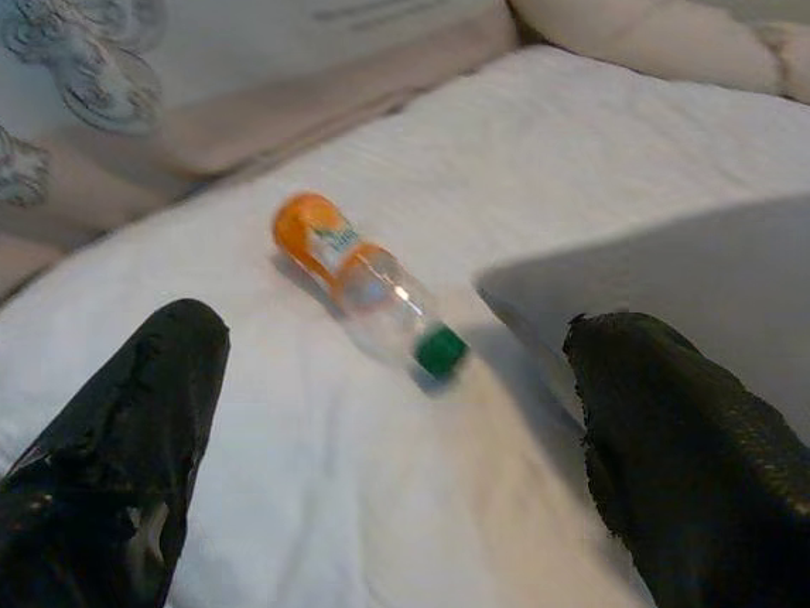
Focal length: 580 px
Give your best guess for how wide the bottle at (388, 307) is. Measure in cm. That'd be about 5.3 cm.
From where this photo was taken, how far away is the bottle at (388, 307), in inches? Looks like 16.0 in.
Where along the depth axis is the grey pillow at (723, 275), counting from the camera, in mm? About 277 mm.
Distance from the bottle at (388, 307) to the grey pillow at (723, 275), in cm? Roughly 20.3 cm.
